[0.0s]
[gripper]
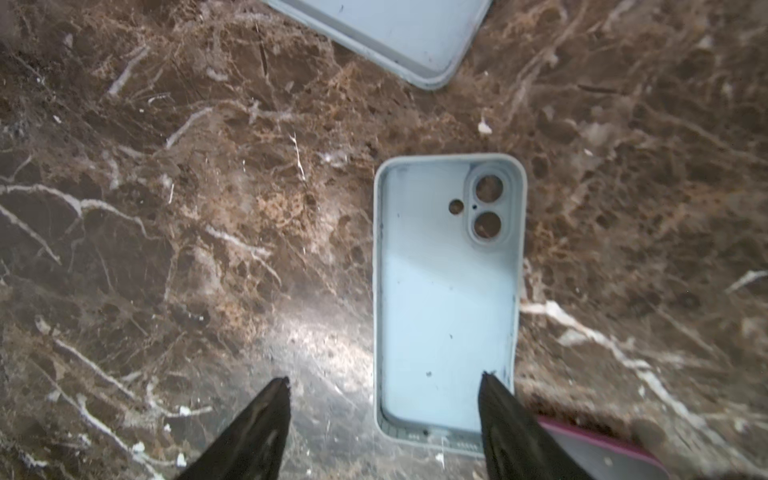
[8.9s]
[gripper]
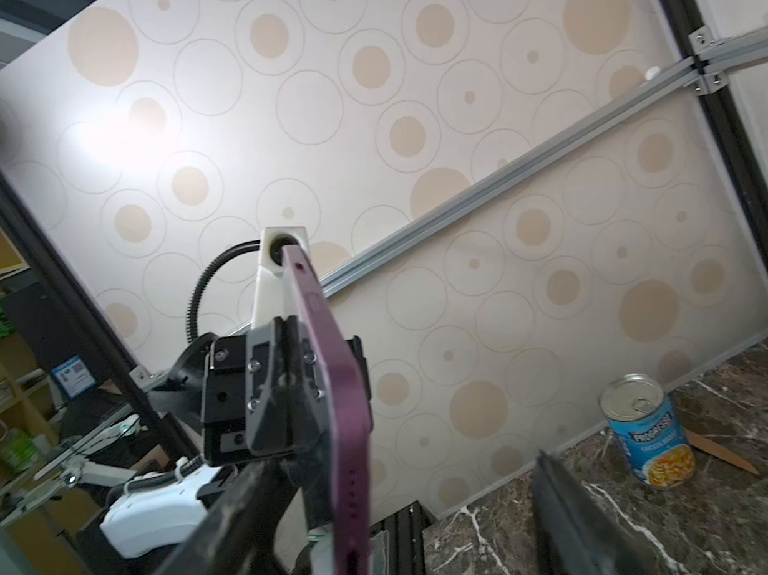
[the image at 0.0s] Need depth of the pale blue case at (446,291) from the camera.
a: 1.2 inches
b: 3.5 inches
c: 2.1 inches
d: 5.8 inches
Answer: d
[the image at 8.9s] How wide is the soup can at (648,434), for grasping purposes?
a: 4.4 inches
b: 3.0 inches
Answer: b
